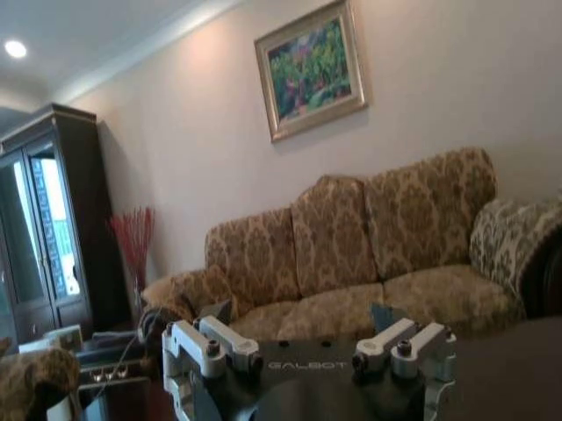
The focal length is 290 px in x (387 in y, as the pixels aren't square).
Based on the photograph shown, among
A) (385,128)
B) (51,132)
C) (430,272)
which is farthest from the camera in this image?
(51,132)

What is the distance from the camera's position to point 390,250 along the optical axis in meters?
1.785

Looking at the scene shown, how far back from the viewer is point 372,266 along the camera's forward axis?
182.7cm

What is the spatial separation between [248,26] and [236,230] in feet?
4.199

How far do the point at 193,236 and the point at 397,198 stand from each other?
1766mm

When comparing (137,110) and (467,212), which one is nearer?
(467,212)

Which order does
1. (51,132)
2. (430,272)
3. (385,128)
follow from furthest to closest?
(51,132)
(385,128)
(430,272)

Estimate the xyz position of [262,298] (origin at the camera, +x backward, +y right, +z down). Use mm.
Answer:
(-2027, -144, 445)

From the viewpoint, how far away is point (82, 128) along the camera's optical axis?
107.12 inches

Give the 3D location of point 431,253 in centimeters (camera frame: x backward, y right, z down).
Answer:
(-170.1, 88.8, 17.5)

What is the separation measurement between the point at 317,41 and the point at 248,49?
1.931 feet

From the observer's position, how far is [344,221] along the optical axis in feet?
6.333

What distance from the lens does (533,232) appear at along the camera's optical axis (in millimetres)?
1115

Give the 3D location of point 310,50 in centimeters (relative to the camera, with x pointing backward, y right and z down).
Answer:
(-222.2, 21.1, -96.3)

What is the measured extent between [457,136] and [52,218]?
3.422m

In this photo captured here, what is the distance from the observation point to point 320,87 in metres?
2.228

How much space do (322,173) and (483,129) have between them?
3.674 ft

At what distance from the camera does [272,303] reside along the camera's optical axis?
2.007 metres

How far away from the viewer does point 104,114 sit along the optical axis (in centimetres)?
288.6

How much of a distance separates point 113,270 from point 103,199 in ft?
1.756

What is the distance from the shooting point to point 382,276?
5.870 ft

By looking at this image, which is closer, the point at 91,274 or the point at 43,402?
the point at 43,402
